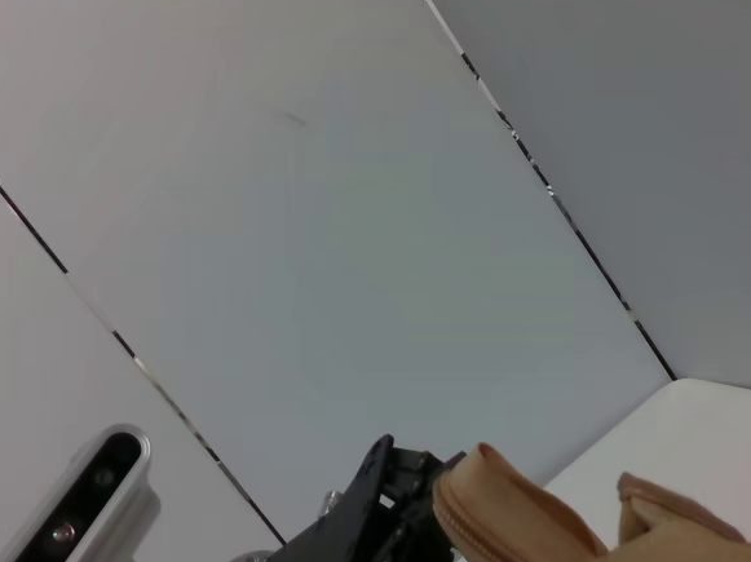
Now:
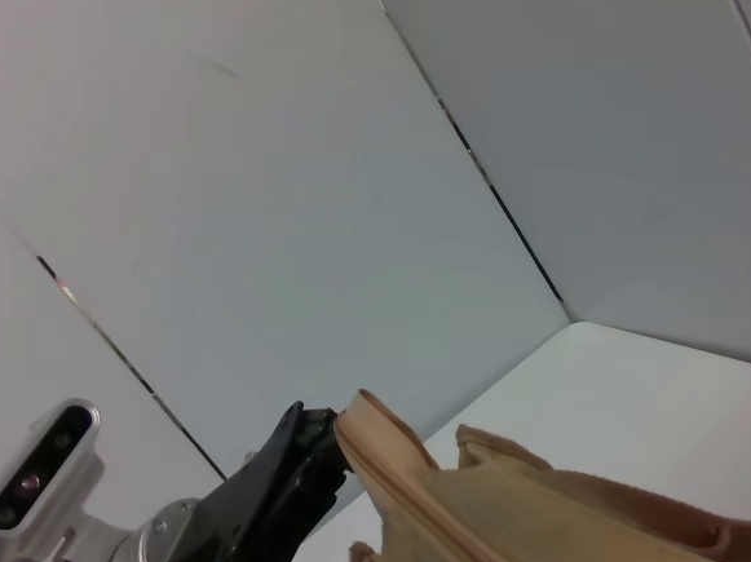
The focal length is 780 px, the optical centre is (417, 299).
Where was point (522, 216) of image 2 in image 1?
[613, 261]
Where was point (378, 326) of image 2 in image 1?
[456, 384]
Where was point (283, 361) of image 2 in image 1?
[354, 422]
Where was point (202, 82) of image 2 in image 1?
[271, 127]
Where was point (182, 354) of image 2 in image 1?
[247, 415]
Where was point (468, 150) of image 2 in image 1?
[550, 193]
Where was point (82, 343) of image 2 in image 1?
[142, 402]
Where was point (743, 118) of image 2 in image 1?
out of view
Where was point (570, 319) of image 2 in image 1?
[671, 376]
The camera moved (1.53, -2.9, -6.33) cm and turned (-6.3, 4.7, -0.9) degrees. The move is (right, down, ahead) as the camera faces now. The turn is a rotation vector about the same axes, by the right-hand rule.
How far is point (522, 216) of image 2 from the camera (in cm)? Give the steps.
Same point in image 1: (613, 261)
Lens distortion: small
Without the rotation = (613, 261) rotated by (6.3, -4.7, 0.9) degrees = (549, 178)
Disparity in y = 178 − 216 = -38 px
Pixels from centre = 178 − 299 = -121 px
Depth = (focal length × move down − pixels from centre × move ahead) ÷ disparity = (780 × (-2.9) − (-121) × (-6.33)) ÷ (-38) = (-2262 − 765.93) ÷ (-38) = -3027.93 ÷ (-38) = 79.7 cm
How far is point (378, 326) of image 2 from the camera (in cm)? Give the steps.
Same point in image 1: (456, 384)
Lens distortion: small
Without the rotation = (456, 384) rotated by (6.3, -4.7, 0.9) degrees = (391, 298)
Disparity in y = 298 − 326 = -28 px
Pixels from centre = 298 − 299 = -1 px
Depth = (focal length × move down − pixels from centre × move ahead) ÷ disparity = (780 × (-2.9) − (-1) × (-6.33)) ÷ (-28) = (-2262 − 6.33) ÷ (-28) = -2268.33 ÷ (-28) = 81.0 cm
